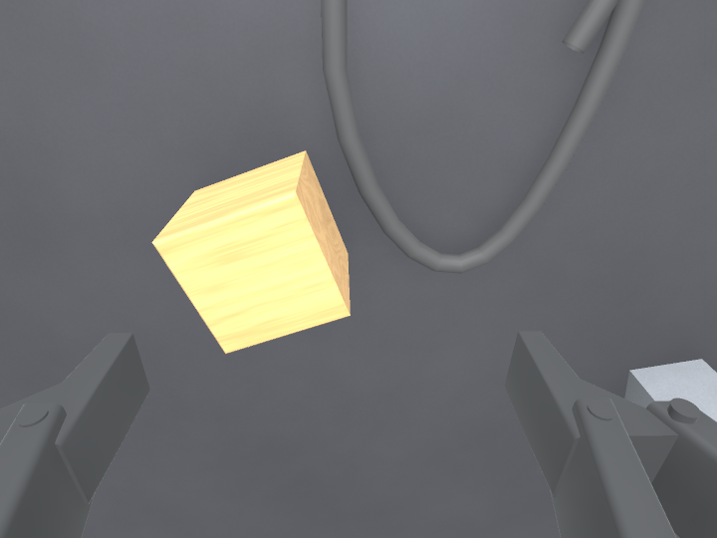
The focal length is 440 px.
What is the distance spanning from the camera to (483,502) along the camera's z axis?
0.23 metres

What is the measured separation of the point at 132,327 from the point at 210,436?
6.5cm

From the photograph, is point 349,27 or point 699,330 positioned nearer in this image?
point 349,27

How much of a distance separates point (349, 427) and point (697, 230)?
0.16 metres

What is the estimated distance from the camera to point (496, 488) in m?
0.22

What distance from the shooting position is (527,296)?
0.541 feet

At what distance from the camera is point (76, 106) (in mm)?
125

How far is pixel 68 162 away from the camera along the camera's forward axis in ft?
0.44

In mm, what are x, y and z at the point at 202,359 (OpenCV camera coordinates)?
(-62, 36, 174)

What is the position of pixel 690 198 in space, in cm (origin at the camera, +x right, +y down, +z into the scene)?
(11.2, -2.4, 14.7)

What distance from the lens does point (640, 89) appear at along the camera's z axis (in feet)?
0.42

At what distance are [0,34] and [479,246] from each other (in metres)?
0.15

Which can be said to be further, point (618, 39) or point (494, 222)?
point (494, 222)

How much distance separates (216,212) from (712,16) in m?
0.14

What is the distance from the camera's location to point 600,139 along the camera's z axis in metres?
0.14

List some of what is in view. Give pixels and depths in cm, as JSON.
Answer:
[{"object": "cube", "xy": [260, 254], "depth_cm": 10.9}]

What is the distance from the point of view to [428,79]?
12.5 centimetres

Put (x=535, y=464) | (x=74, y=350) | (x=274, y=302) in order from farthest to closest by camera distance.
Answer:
(x=535, y=464) > (x=74, y=350) > (x=274, y=302)
